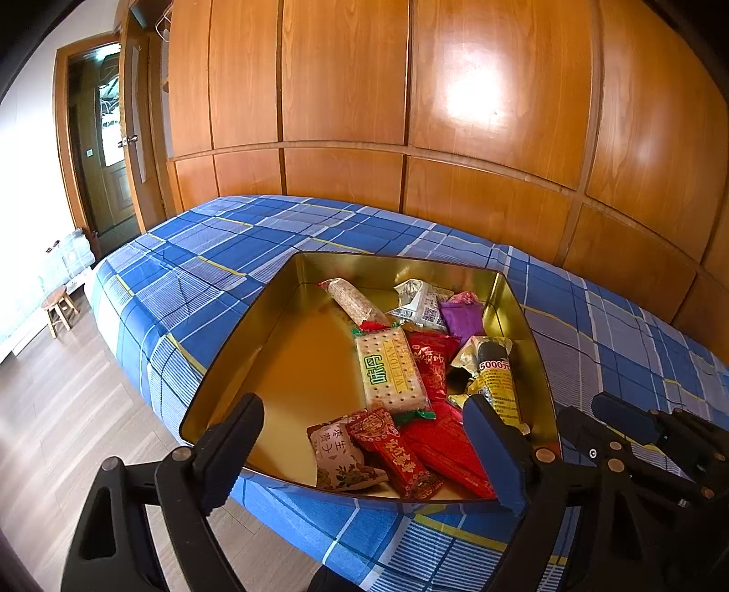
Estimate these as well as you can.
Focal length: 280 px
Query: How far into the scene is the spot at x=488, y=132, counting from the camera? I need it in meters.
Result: Roughly 0.421 meters from the viewpoint.
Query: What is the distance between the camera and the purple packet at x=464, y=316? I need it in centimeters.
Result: Looks like 28.4 centimeters.
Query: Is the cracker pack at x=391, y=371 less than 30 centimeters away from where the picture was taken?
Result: Yes.
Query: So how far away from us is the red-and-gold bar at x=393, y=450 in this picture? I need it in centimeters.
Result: Roughly 18.2 centimeters.
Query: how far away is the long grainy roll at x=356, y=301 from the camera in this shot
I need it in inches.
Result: Estimated at 11.9 inches.
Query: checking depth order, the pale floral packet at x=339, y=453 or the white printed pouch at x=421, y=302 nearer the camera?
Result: That's the pale floral packet.
